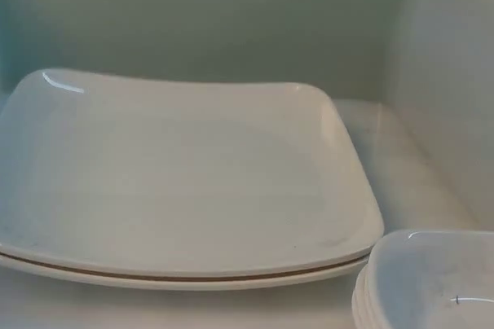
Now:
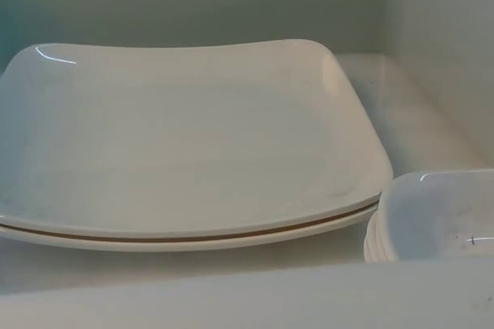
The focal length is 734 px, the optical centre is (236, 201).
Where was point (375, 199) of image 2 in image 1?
[365, 252]
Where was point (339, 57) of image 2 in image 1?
[338, 104]
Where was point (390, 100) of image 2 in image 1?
[385, 150]
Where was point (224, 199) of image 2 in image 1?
[218, 239]
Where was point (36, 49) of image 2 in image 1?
[43, 74]
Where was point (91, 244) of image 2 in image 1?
[86, 277]
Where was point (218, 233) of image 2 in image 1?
[211, 275]
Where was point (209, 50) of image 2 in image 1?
[212, 86]
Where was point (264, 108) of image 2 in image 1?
[262, 150]
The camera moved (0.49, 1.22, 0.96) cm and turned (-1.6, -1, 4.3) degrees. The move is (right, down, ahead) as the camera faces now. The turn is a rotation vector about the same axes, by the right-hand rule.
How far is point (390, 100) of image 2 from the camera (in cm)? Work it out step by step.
In image 1: (385, 150)
Lens distortion: small
With the camera's turn undone = (385, 150) rotated by (1.6, 1, -4.3) degrees = (394, 118)
Disparity in y = 118 - 100 = 18 px
Pixels from centre = 118 - 201 = -83 px
Depth = (focal length * move down - pixels from centre * move ahead) / disparity = (734 * 1.22 - (-83) * 0.96) / 18 = (895.48 - (-79.68)) / 18 = 975.16 / 18 = 54.2 cm
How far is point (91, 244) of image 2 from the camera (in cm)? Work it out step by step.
In image 1: (86, 277)
Lens distortion: small
With the camera's turn undone = (86, 277) rotated by (1.6, 1, -4.3) degrees = (105, 267)
Disparity in y = 267 - 244 = 23 px
Pixels from centre = 267 - 201 = 66 px
Depth = (focal length * move down - pixels from centre * move ahead) / disparity = (734 * 1.22 - 66 * 0.96) / 23 = (895.48 - 63.36) / 23 = 832.12 / 23 = 36.2 cm
